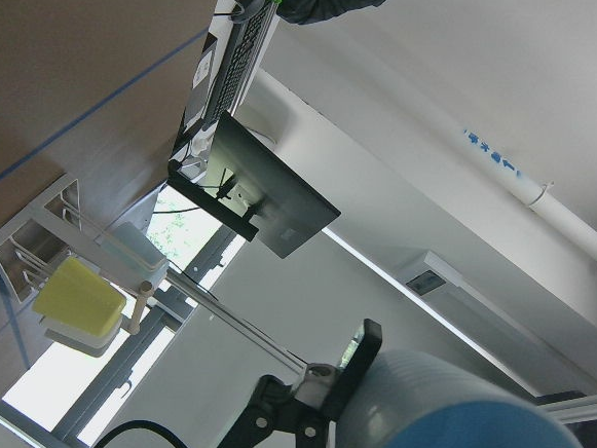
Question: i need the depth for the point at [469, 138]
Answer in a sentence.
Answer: That's 243 centimeters.

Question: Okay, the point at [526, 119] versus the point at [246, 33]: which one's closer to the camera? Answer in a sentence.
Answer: The point at [246, 33] is closer to the camera.

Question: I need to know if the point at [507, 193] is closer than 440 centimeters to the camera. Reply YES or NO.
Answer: YES

